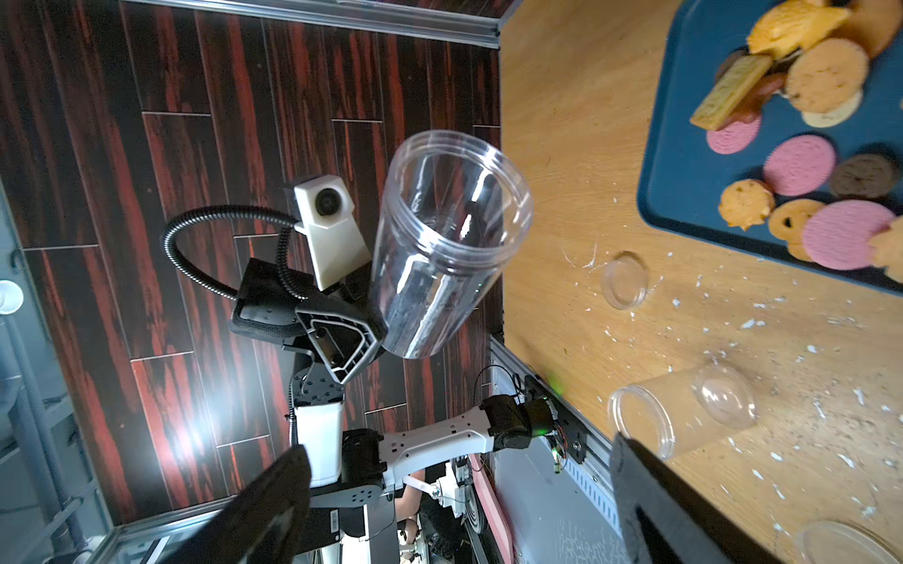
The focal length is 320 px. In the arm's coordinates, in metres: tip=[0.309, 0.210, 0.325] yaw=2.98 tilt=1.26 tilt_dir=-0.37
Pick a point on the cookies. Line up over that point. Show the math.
Cookies: pixel (801, 167)
Spot straight below the gripper: right of the picture
Offset right in the picture ≈ -0.091 m
Offset up in the picture ≈ 0.090 m
Picture right, in the arm's axes = (cos(yaw), sin(yaw)) = (cos(2.98), sin(2.98)) = (-0.987, 0.161)
Picture up, in the arm's axes = (-sin(yaw), cos(yaw)) = (-0.161, -0.987)
Move = offset right × picture right + offset up × picture up = -0.091 × (-0.987, 0.161) + 0.090 × (-0.161, -0.987) = (0.075, -0.103) m
New position = tip + move = (0.309, 0.210) + (0.075, -0.103) = (0.384, 0.107) m
Distance to move = √(0.075² + (-0.103)²) = 0.127 m
Lined up before the move (within 0.02 m)? 0.127 ≥ 0.02, so no
